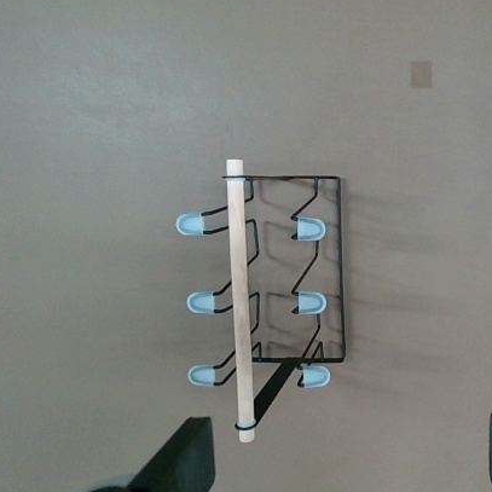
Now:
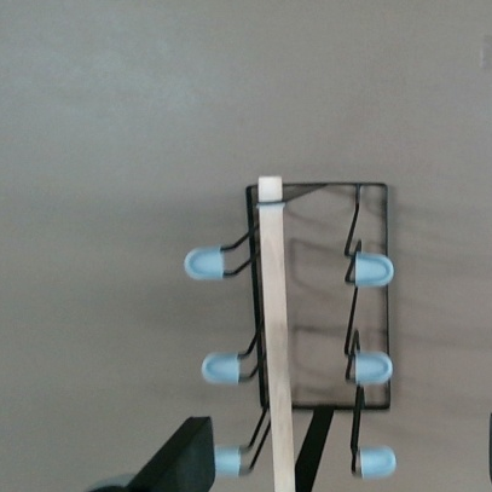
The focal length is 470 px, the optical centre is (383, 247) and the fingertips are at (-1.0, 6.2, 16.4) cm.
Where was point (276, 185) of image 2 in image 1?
[238, 164]
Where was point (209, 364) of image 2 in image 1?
[192, 299]
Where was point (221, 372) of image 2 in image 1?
[201, 304]
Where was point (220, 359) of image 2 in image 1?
[200, 296]
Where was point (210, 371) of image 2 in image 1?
[193, 304]
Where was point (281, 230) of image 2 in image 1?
[242, 196]
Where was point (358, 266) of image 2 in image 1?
[299, 226]
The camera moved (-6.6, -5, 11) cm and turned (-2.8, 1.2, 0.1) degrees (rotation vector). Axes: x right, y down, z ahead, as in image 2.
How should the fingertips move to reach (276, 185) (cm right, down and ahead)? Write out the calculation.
Match in image 1: (238, 164)
Lens distortion: small
Without the rotation = (238, 164) rotated by (2.8, -1.2, -0.1) degrees = (225, 140)
Parallax in x = 225 - 276 = -51 px
Pixels from centre = 225 - 383 = -158 px
Depth = (focal length * move right - pixels from centre * move ahead) / parallax = (470 * (-6.6) - (-158) * 11) / (-51) = (-3102 - (-1738)) / (-51) = -1364 / (-51) = 26.7 cm
Right of the camera = (x - centre x) * depth / focal length = (276 - 383) * 26.7 / 470 = -6.1 cm
Down from the camera = (y - centre y) * depth / focal length = (185 - 247) * 26.7 / 470 = -3.5 cm
Offset = (right, down, depth) - fingertips = (-6.1, -3.5, 26.7) - (-1.0, 6.2, 16.4) = (-5.1, -9.7, 10.3) cm
If I closed now, would that point be between the fingertips? no
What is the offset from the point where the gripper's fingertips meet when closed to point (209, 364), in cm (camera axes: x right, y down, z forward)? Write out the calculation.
Match in image 1: (192, 299)
Lens distortion: small
Without the rotation = (192, 299) rotated by (2.8, -1.2, -0.1) degrees = (181, 277)
Parallax in y = 277 - 364 = -87 px
Pixels from centre = 277 - 247 = 30 px
Depth = (focal length * move down - pixels from centre * move ahead) / parallax = (470 * (-5) - 30 * 11) / (-87) = (-2350 - 330) / (-87) = -2680 / (-87) = 30.8 cm
Right of the camera: about -11.5 cm
Down from the camera: about 7.8 cm
Offset = (right, down, depth) - fingertips = (-11.5, 7.8, 30.8) - (-1.0, 6.2, 16.4) = (-10.5, 1.6, 14.4) cm
If I closed now, would that point be between the fingertips? no
